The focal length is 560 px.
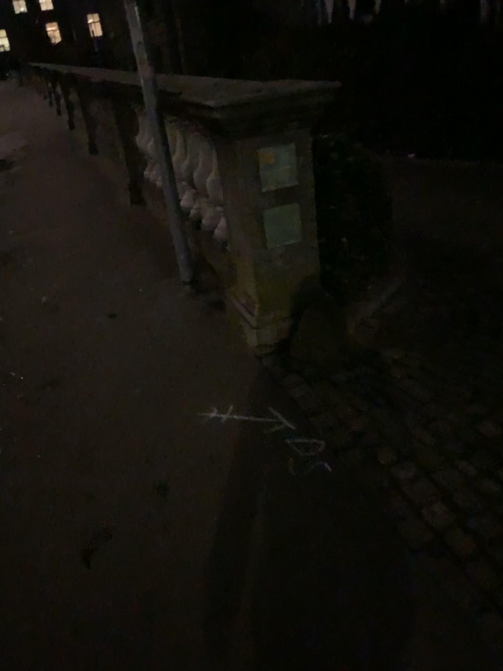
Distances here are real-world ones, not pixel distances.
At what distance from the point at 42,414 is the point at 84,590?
97cm

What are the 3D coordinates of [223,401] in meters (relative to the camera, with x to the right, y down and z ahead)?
(-0.11, 0.29, 2.24)

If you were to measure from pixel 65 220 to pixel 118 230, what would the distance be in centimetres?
80

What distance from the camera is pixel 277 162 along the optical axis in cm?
229

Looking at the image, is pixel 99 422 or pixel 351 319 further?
pixel 351 319

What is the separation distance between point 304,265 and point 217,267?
80cm

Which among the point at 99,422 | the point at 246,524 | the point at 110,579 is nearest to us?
the point at 110,579

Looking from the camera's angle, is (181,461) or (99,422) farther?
(99,422)

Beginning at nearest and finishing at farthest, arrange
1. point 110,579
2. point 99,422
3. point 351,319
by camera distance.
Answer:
point 110,579 → point 99,422 → point 351,319

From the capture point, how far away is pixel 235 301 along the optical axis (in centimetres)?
296

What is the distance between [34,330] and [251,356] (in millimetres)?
1360

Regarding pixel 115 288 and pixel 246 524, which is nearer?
pixel 246 524

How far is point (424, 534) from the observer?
5.20 feet

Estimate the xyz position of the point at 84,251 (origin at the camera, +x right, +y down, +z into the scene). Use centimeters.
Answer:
(-124, -57, 415)

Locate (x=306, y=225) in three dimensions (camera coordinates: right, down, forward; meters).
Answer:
(0.25, -0.45, 2.45)

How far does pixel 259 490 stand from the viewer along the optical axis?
1801 millimetres

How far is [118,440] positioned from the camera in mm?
2123

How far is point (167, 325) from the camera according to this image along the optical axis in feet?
9.51

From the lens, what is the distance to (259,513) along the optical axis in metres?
1.71

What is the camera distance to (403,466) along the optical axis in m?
1.83

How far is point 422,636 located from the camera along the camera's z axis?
4.33 feet

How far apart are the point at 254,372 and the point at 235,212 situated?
712 millimetres

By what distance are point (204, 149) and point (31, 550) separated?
2.57 meters
